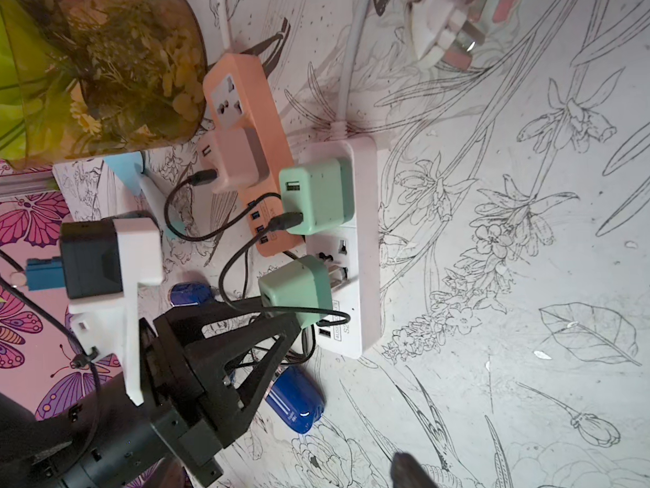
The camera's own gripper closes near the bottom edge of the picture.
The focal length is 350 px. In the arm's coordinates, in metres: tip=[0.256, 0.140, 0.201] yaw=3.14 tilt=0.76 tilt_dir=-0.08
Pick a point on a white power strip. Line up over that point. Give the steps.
White power strip: at (348, 243)
Going straight down, the gripper lands at: (498, 267)
Offset right in the image ≈ -0.091 m
Offset up in the image ≈ 0.003 m
Image right, in the arm's axes = (cos(yaw), sin(yaw)) = (cos(3.14), sin(3.14)) = (-1.000, 0.002)
Image up, in the arm's axes = (-sin(yaw), cos(yaw)) = (-0.002, -1.000)
Move = offset right × image right + offset up × image up = -0.091 × (-1.000, 0.002) + 0.003 × (-0.002, -1.000) = (0.091, -0.003) m
New position = tip + move = (0.256, 0.140) + (0.091, -0.003) = (0.347, 0.137) m
Distance to move = √(0.091² + (-0.003)²) = 0.091 m
Already lined up (within 0.02 m)? 0.091 ≥ 0.02, so no
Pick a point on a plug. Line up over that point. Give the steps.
Plug: at (229, 151)
Going straight down, the gripper lands at: (498, 267)
Offset right in the image ≈ -0.177 m
Offset up in the image ≈ 0.059 m
Image right, in the arm's axes = (cos(yaw), sin(yaw)) = (cos(3.14), sin(3.14)) = (-1.000, 0.002)
Image up, in the arm's axes = (-sin(yaw), cos(yaw)) = (-0.002, -1.000)
Move = offset right × image right + offset up × image up = -0.177 × (-1.000, 0.002) + 0.059 × (-0.002, -1.000) = (0.177, -0.059) m
New position = tip + move = (0.256, 0.140) + (0.177, -0.059) = (0.433, 0.081) m
Distance to move = √(0.177² + (-0.059)²) = 0.187 m
Already lined up (within 0.02 m)? 0.187 ≥ 0.02, so no
